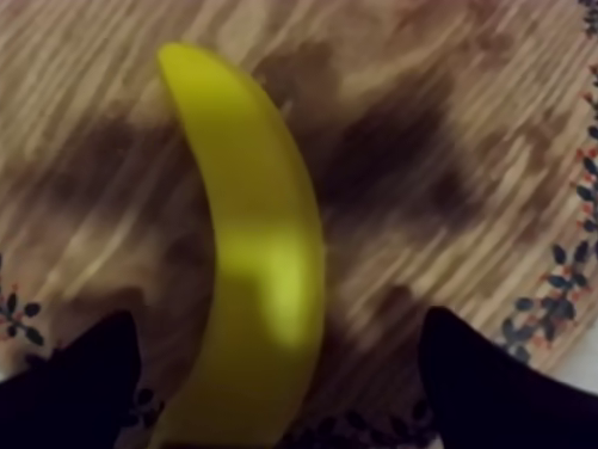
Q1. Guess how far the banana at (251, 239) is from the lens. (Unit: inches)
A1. 4.6 in.

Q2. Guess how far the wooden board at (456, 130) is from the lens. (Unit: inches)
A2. 6.0 in.

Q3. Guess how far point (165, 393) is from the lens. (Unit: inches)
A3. 5.7 in.

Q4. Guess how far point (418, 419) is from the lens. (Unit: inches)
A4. 5.7 in.

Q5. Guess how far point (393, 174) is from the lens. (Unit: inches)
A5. 6.0 in.

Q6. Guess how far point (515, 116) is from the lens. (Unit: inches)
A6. 6.0 in.

